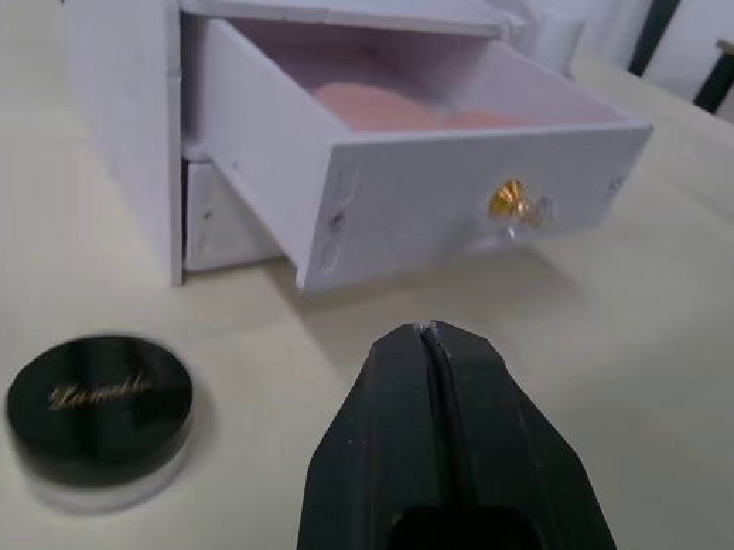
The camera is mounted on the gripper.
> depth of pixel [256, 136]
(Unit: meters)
around 0.185 m
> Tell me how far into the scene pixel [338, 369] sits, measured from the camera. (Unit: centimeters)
around 24.3 cm
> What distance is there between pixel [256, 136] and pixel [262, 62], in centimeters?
around 2.3 cm
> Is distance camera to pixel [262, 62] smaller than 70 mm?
no
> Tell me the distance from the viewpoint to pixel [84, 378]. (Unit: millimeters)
around 181 mm
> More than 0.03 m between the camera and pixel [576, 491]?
yes
